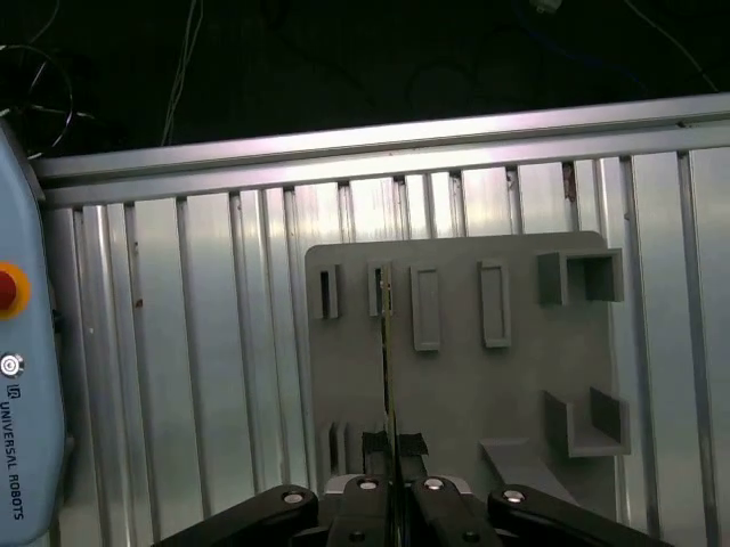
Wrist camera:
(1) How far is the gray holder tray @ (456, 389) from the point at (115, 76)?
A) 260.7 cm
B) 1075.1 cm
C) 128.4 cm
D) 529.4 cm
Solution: C) 128.4 cm
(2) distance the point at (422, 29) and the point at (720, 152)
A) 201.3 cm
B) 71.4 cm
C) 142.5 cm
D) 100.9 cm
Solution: D) 100.9 cm
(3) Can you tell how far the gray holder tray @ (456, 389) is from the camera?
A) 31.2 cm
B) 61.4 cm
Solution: A) 31.2 cm
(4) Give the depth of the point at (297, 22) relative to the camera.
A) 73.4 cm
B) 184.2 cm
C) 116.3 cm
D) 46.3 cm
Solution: C) 116.3 cm
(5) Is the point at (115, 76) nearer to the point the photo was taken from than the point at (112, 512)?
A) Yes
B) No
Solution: B) No
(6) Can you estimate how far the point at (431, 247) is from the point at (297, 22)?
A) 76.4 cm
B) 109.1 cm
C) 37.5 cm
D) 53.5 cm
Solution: B) 109.1 cm
